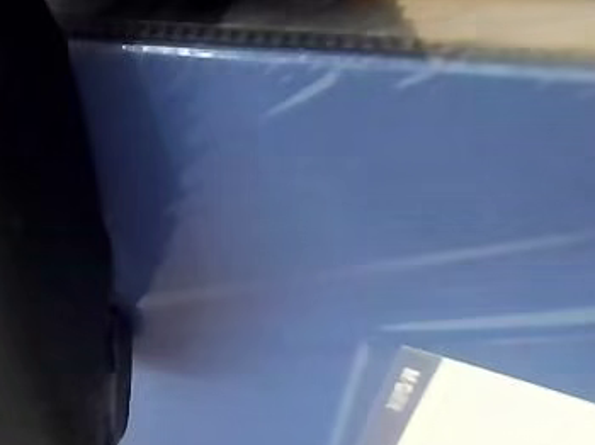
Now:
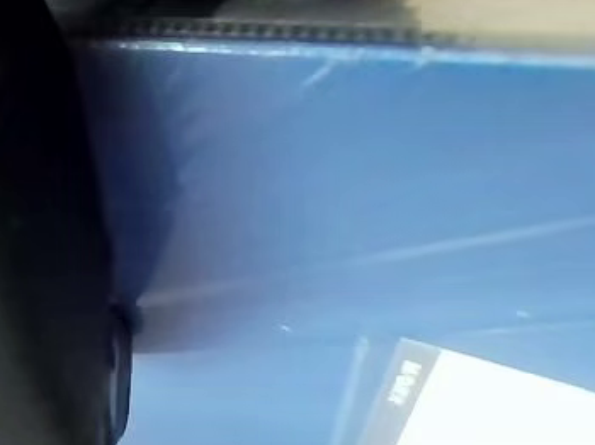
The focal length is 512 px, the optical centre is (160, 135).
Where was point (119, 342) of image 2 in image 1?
on the gripper
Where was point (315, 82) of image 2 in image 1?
moved
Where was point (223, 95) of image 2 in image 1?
moved
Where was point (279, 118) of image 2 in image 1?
moved
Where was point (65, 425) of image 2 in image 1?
on the gripper
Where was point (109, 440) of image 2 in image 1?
on the gripper
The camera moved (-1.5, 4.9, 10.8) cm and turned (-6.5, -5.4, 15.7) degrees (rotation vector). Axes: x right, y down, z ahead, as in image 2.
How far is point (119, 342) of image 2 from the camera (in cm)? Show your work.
Same point in image 1: it moves with the camera, so can't triangulate
Depth ≈ 9.1 cm
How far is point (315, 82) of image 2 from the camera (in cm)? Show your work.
Same point in image 1: it moved, so can't triangulate
Depth ≈ 6.2 cm
